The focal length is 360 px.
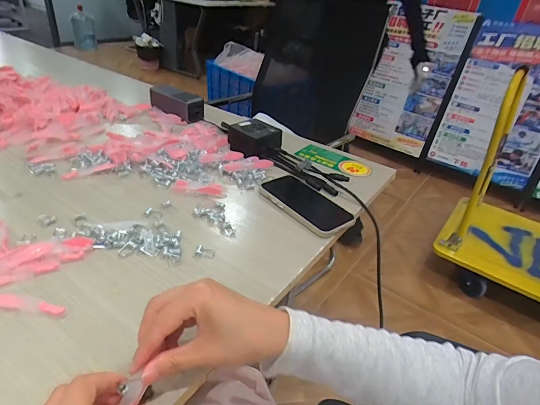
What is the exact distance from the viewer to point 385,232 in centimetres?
165.7

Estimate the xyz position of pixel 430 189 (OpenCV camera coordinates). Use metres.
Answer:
(0.911, -0.076, 2.033)

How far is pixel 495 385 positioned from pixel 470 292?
1.304 meters

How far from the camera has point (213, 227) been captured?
0.472m

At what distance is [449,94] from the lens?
2190 mm

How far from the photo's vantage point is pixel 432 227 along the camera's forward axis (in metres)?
1.828

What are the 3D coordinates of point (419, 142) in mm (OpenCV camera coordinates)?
(942, -379, 2263)

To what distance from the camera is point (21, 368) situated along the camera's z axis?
0.967ft

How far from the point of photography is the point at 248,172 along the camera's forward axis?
0.593 m

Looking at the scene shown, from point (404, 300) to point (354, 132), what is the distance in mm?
1395

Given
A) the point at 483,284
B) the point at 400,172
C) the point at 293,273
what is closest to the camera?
the point at 293,273

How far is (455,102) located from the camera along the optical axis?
6.963ft

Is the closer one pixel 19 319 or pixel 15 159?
pixel 19 319

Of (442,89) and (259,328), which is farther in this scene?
(442,89)

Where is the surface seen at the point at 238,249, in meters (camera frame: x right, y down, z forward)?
(-0.039, 0.059, 0.442)

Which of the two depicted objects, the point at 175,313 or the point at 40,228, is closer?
the point at 175,313

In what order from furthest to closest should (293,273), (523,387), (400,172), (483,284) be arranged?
(400,172)
(483,284)
(293,273)
(523,387)

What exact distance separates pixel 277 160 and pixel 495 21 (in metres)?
2.207

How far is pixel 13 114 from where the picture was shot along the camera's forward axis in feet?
2.141

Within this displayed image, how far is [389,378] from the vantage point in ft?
0.966

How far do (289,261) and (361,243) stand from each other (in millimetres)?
1175

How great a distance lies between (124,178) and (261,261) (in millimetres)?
276

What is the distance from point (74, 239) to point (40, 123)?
0.388m
